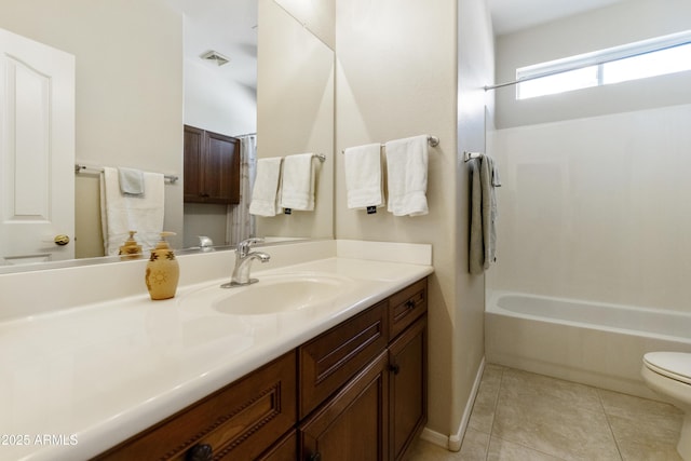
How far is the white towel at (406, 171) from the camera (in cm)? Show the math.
Edges: (406, 137), (409, 215)
Real size ≈ 35.6 cm
Size in pixels = sqrt((409 - 406)^2 + (215 - 137)^2) = 78 px
Focal length ≈ 300 px
Distance from the camera = focal length * real size / size in pixels = 300 * 35.6 / 78 = 136.9 cm
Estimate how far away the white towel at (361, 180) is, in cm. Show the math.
Edges: (362, 145), (366, 208)
Real size ≈ 32.0 cm
Size in pixels = sqrt((366 - 362)^2 + (208 - 145)^2) = 63 px
Distance from the camera = focal length * real size / size in pixels = 300 * 32.0 / 63 = 152.4 cm
